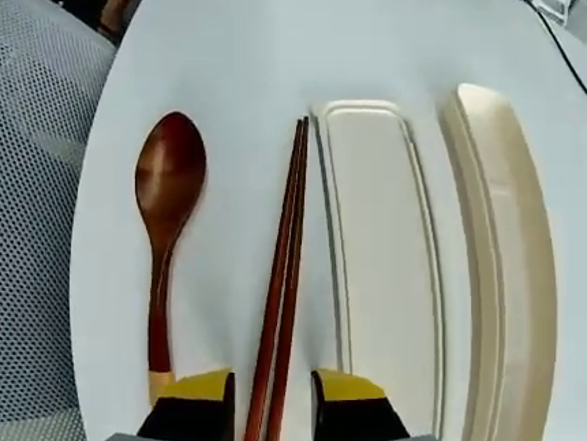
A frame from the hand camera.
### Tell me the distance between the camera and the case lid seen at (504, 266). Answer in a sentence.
From the lens, the case lid seen at (504, 266) is about 12.0 cm away.

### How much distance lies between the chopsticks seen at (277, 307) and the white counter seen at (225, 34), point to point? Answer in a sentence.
The white counter seen at (225, 34) lies at a distance from the chopsticks seen at (277, 307) of about 19.7 cm.

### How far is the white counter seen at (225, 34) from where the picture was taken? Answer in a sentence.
The white counter seen at (225, 34) appears at a camera distance of 18.5 cm.

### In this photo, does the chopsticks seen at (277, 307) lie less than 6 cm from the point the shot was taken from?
nope

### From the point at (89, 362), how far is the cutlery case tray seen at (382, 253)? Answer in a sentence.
The distance of the point at (89, 362) from the cutlery case tray seen at (382, 253) is about 16.7 cm.

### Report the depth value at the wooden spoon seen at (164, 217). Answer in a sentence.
The z-distance from the camera to the wooden spoon seen at (164, 217) is 13.0 cm.

